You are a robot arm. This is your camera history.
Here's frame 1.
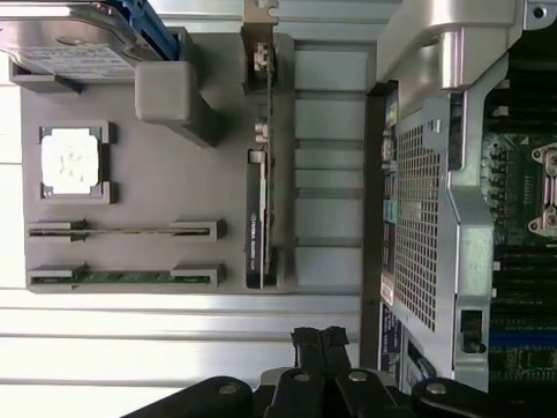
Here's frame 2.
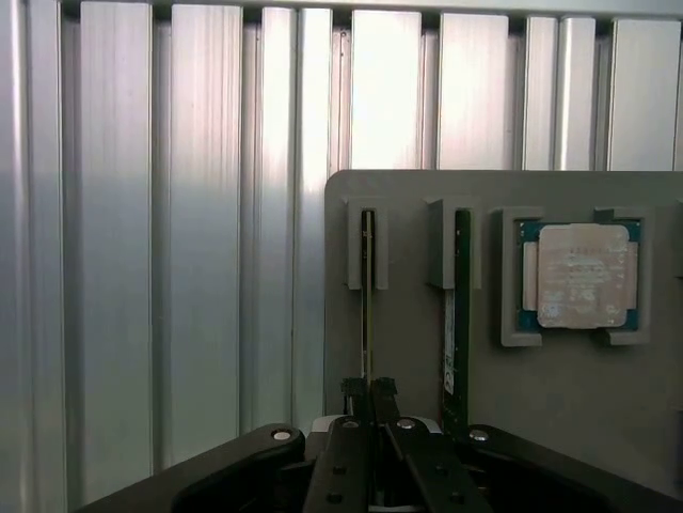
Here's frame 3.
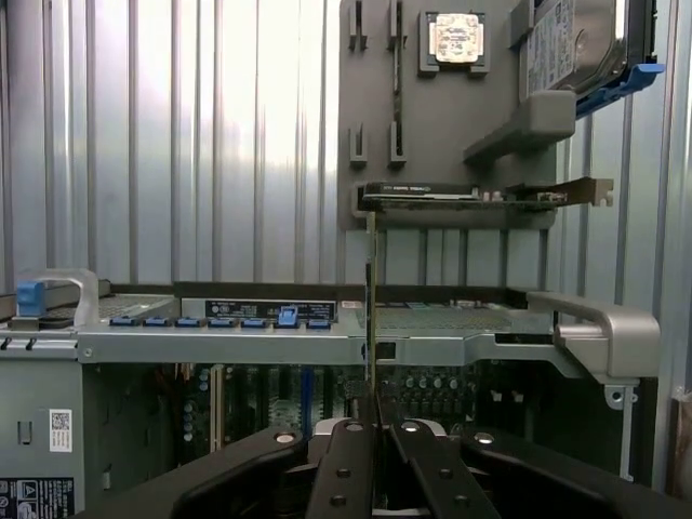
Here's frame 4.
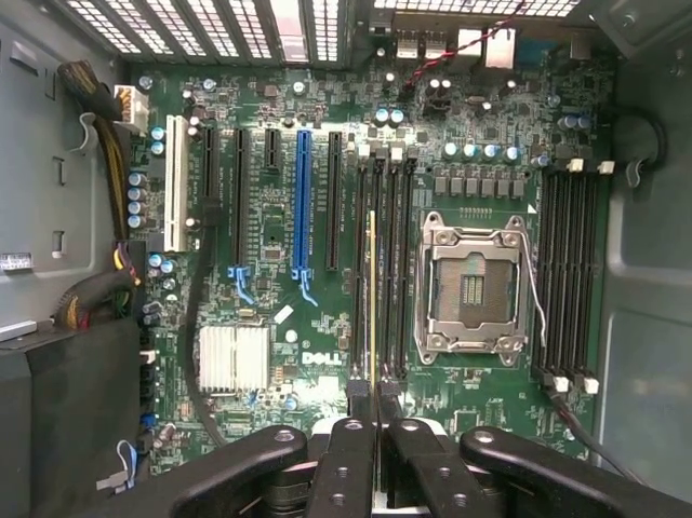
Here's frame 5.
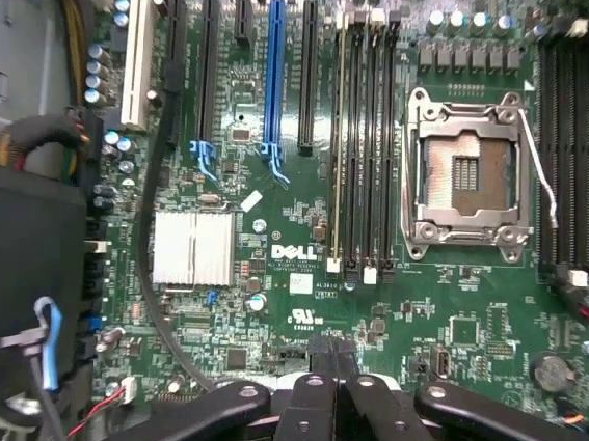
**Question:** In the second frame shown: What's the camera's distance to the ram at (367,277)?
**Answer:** Approx. 161 millimetres

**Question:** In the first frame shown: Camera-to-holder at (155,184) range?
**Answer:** Approx. 362 millimetres

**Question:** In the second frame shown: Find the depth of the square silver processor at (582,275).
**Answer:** Approx. 172 millimetres

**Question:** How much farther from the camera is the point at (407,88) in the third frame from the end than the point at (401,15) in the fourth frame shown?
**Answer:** 150 millimetres

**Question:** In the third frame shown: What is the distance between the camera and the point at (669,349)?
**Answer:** Approx. 425 millimetres

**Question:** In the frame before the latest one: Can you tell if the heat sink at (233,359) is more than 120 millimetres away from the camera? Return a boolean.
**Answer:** True

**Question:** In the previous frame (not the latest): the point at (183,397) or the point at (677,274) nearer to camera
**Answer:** The point at (677,274)

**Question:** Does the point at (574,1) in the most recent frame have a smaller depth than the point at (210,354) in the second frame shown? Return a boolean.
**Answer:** False

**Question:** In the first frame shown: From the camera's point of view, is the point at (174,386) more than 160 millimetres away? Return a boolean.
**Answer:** True

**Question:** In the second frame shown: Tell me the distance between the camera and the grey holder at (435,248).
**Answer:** Approx. 172 millimetres

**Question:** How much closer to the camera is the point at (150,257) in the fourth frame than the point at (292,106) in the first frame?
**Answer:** 87 millimetres

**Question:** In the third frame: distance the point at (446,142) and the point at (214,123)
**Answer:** Approx. 219 millimetres

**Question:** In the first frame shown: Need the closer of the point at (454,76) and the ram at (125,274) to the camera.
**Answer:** The point at (454,76)

